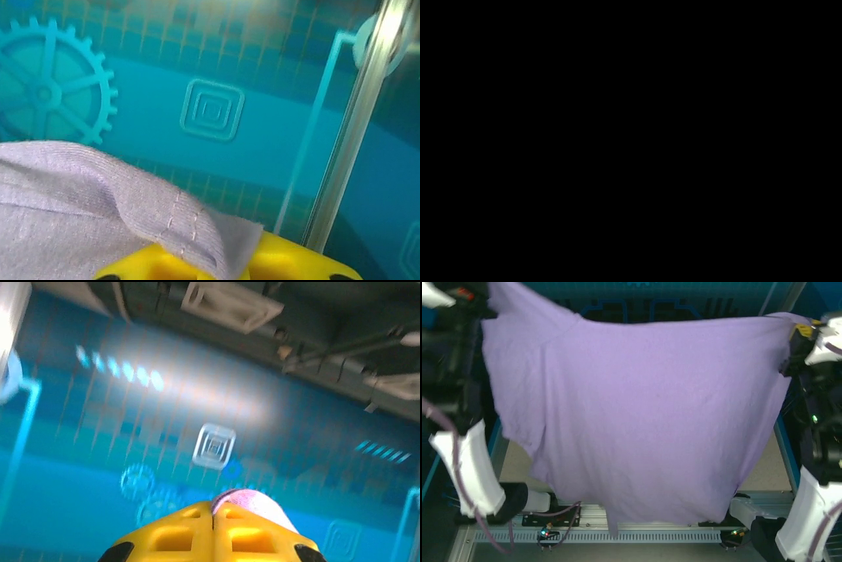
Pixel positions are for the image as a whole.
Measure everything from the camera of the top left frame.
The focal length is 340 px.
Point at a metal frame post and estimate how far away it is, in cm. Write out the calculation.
Location: (364, 118)
Opposite edges: (356, 81), (380, 90)
Size in pixels = sqrt((380 - 356)**2 + (90 - 81)**2) = 26 px
Real size ~ 4.7 cm
Distance = focal length * real size / size in pixels = 340 * 4.7 / 26 = 61.5 cm
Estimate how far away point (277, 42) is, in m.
0.637
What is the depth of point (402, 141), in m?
0.524
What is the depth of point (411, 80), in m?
0.532
